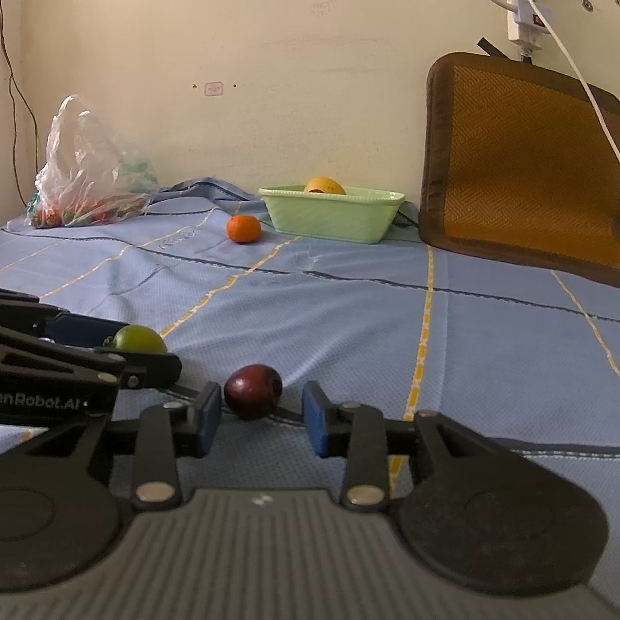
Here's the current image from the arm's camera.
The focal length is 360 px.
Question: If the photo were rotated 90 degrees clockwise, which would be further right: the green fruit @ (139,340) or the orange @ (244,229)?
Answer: The orange.

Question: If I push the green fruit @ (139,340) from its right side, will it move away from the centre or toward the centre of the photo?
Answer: Away from the centre.

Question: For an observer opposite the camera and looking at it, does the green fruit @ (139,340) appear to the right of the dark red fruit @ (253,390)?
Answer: Yes.

